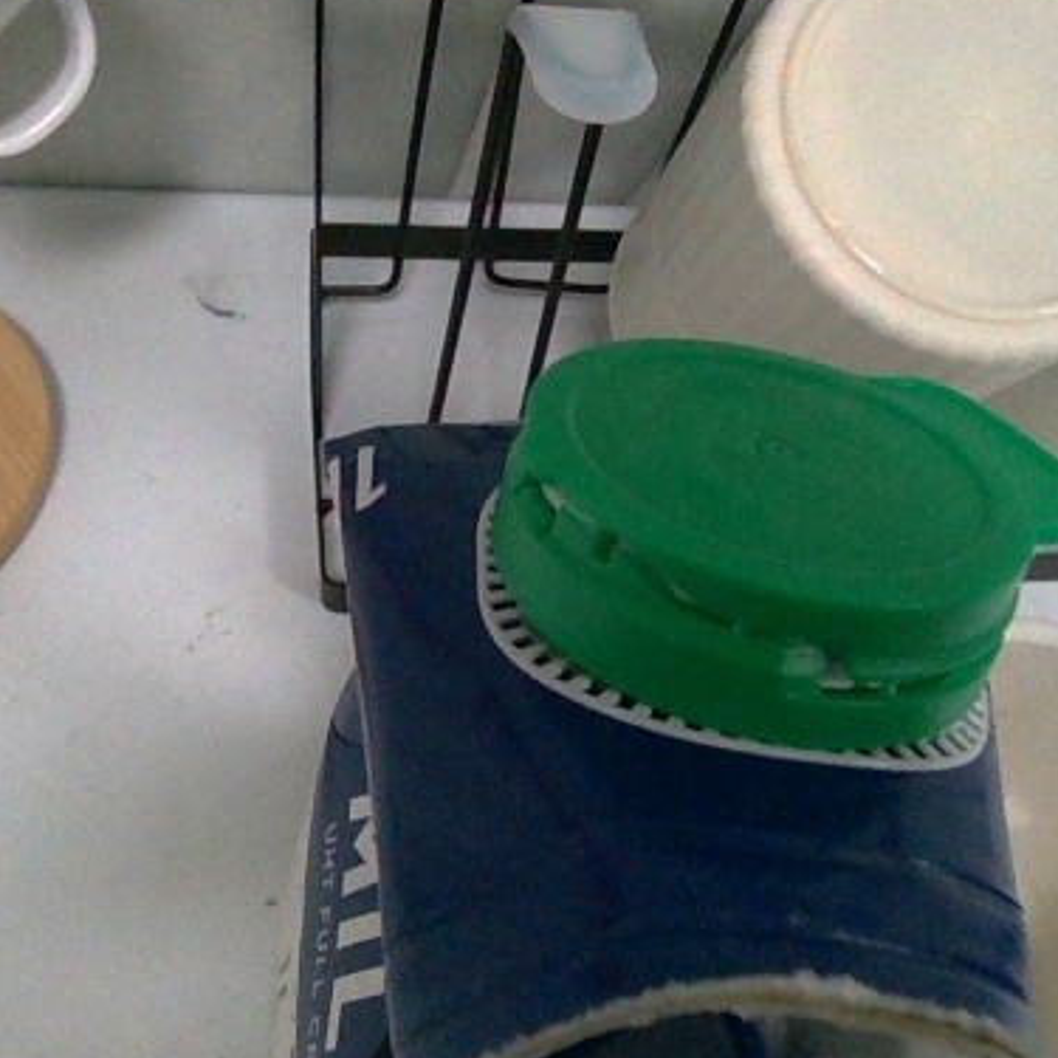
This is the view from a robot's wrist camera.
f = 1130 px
Does the green cap near (x=777, y=509) have to shift right or left so it's in the horizontal middle of the photo?
A) right
B) left
B)
Is the green cap near (x=777, y=509) too wide for a 2 cm grip?
A) Yes
B) No
A)
